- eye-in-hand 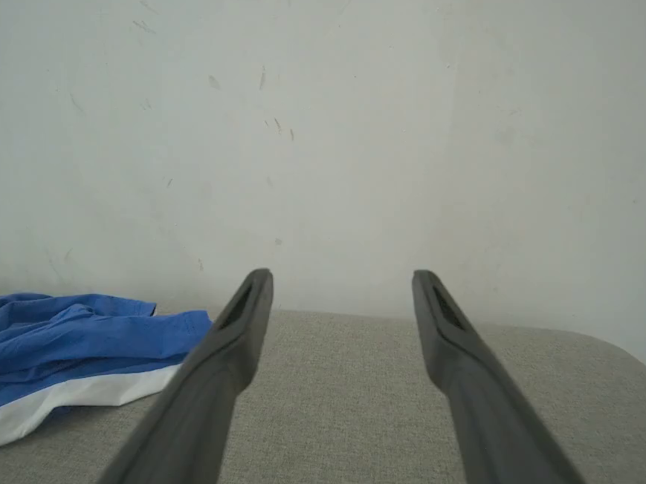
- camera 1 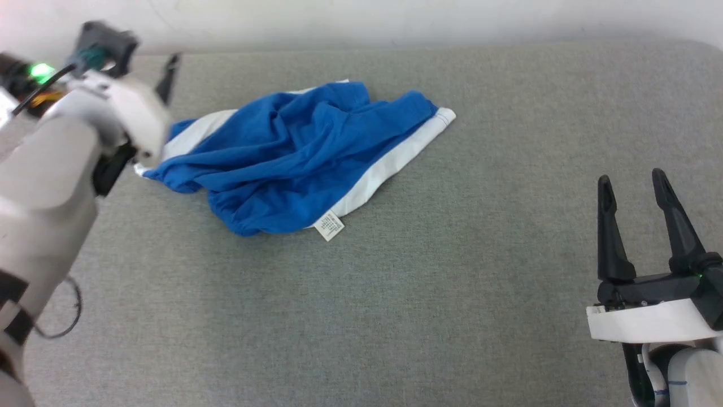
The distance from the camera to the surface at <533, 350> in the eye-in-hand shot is 38 centimetres.
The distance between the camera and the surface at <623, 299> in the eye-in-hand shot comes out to 48 centimetres.
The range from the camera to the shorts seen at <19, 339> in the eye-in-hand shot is 29 centimetres.
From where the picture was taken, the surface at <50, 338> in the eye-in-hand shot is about 30 centimetres away.
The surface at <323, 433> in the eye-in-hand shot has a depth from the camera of 27 centimetres.
